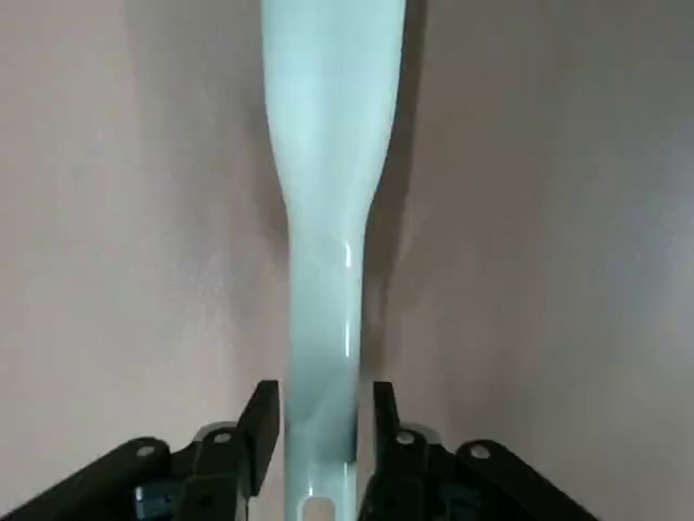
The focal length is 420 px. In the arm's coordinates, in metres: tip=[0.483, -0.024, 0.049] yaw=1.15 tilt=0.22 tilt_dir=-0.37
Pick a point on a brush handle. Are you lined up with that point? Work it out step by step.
Brush handle: at (331, 51)
Going straight down, the gripper lands at: (326, 403)
Gap right in the image: about 0.004 m
Gap up in the image: about 0.117 m
Image right, in the arm's axes = (cos(yaw), sin(yaw)) = (cos(1.15), sin(1.15)) = (0.408, 0.913)
Image up, in the arm's axes = (-sin(yaw), cos(yaw)) = (-0.913, 0.408)
Move = gap right * image right + gap up * image up = 0.004 * (0.408, 0.913) + 0.117 * (-0.913, 0.408) = (-0.105, 0.051) m
Goal = tip + move = (0.483, -0.024) + (-0.105, 0.051) = (0.378, 0.027) m
Distance to move = sqrt((-0.105)^2 + 0.051^2) = 0.117 m
Lined up (within 0.02 m)? 0.117 >= 0.02, so no
